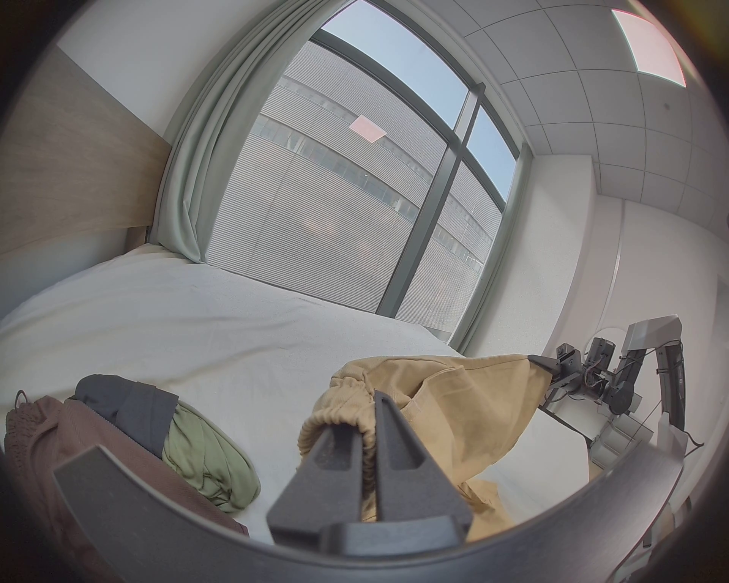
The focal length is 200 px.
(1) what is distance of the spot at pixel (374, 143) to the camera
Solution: About 1132 mm.
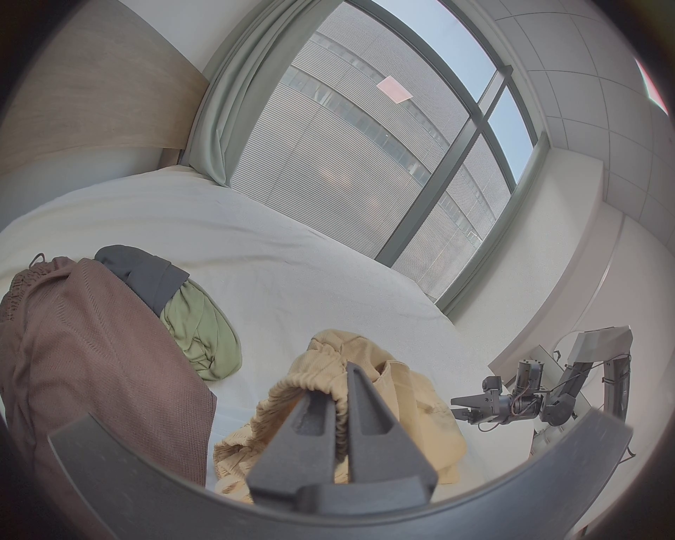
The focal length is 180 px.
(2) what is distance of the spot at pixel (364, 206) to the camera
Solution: About 1303 mm.
